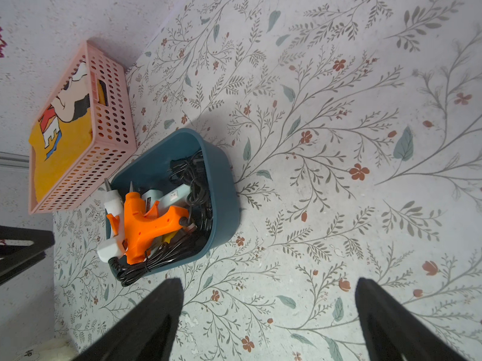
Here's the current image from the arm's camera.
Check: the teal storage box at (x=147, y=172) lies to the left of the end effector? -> yes
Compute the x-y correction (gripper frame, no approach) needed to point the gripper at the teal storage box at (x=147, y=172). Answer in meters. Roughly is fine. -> left: 0.22 meters and down: 0.06 meters
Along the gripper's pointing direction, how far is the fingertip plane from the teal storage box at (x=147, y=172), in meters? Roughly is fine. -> 0.26 meters
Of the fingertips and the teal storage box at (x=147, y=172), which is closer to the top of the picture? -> the teal storage box at (x=147, y=172)
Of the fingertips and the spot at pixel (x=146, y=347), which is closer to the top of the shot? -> the fingertips
